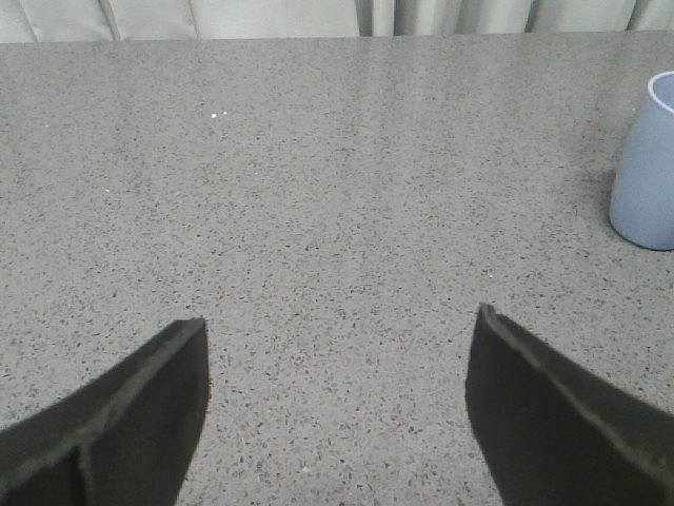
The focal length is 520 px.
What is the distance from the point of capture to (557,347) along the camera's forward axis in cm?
30.9

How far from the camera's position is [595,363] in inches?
11.88

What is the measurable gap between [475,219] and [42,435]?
1.179ft

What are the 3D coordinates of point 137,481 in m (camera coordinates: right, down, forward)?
(-0.030, 0.038, 0.079)

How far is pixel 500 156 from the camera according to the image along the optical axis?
1.502ft

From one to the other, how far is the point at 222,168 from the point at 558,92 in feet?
1.19

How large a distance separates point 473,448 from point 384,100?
1.184 ft

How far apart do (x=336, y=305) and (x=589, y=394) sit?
25.5 cm

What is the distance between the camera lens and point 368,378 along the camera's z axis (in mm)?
290

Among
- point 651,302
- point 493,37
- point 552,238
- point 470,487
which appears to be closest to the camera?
point 470,487

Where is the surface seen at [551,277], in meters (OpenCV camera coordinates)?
(0.144, 0.033, 0.350)

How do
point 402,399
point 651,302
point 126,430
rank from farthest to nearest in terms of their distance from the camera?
point 651,302
point 402,399
point 126,430

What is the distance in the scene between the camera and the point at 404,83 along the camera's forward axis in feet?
1.83

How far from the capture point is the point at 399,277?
0.35m

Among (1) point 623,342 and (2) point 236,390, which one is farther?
(1) point 623,342

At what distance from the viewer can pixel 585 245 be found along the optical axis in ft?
1.23

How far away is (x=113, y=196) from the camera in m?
0.41

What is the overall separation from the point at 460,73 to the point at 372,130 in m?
0.16

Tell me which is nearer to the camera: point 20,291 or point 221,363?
point 221,363

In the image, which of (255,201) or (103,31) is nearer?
(255,201)

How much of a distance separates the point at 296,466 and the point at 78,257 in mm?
210

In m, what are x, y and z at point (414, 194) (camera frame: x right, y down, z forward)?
(0.062, -0.028, 0.416)

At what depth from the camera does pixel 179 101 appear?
0.52 meters
